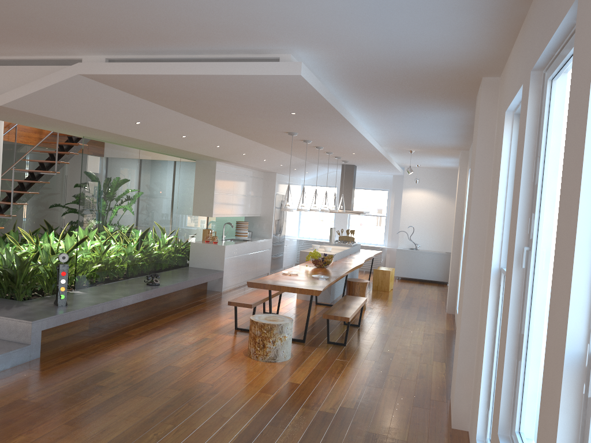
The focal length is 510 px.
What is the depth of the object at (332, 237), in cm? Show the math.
Edge pixels: (332, 227), (331, 245)
Physical span ≈ 36.2 cm
Span in pixels = √((332 − 331)² + (245 − 227)²) = 18 px
Distance = focal length × physical span / span in pixels = 510 × 36.2 / 18 = 1025.7 cm
